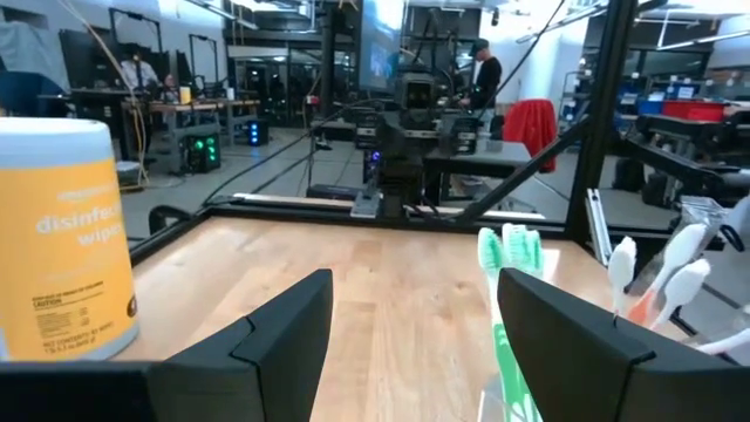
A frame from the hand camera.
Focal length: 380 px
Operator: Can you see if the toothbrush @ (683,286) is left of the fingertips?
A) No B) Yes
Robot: A
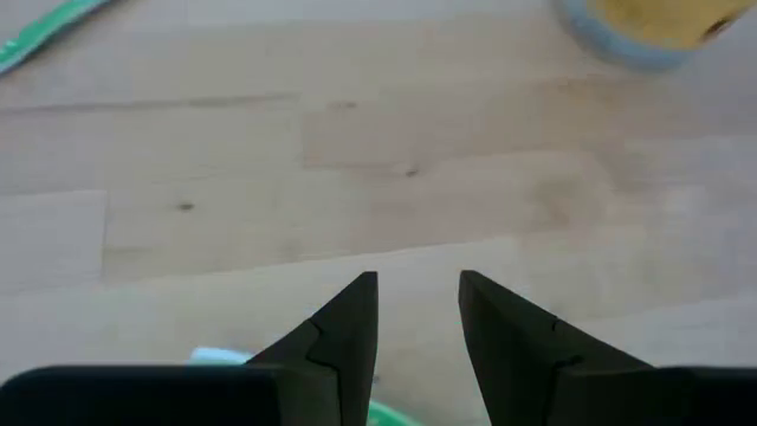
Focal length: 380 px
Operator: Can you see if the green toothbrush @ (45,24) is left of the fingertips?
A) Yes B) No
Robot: A
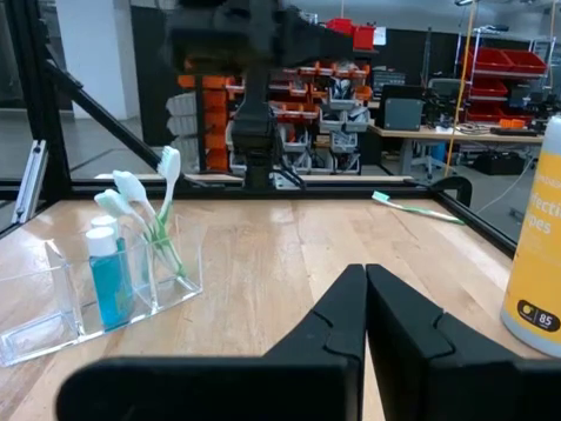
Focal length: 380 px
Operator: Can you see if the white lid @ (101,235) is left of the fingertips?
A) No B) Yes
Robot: B
